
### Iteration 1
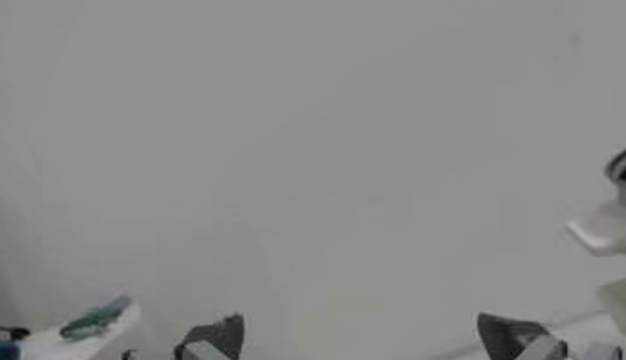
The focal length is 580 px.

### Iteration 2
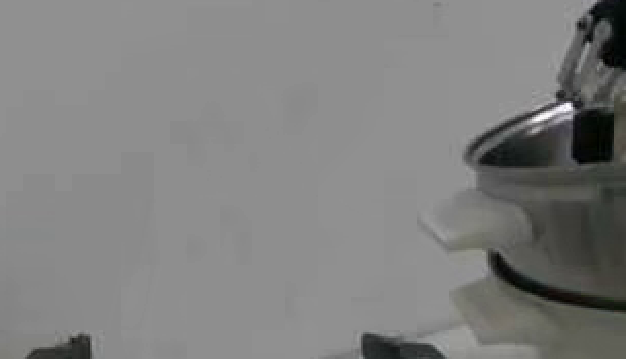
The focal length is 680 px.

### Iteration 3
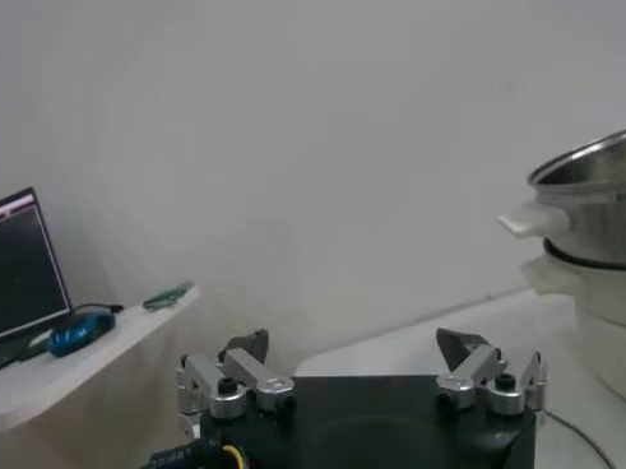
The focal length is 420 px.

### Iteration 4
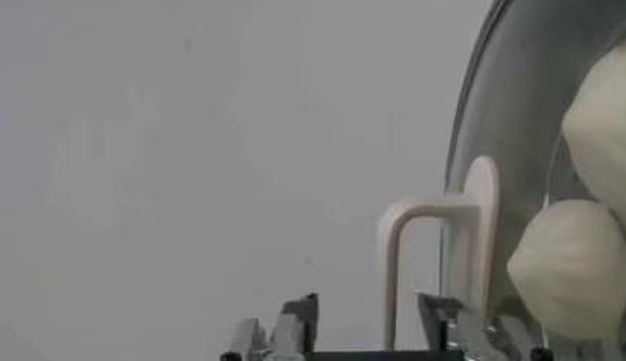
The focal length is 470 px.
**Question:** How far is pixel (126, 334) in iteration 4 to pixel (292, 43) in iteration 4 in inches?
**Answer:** approximately 14.0 inches

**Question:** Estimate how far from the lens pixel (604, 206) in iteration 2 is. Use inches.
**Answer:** approximately 13.3 inches

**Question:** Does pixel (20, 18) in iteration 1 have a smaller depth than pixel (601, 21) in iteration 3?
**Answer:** no

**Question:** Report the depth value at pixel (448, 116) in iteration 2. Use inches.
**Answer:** approximately 28.3 inches

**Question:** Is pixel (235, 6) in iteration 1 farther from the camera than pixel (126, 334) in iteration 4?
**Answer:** yes

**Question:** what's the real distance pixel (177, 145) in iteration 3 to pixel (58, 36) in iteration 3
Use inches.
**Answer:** approximately 11.1 inches

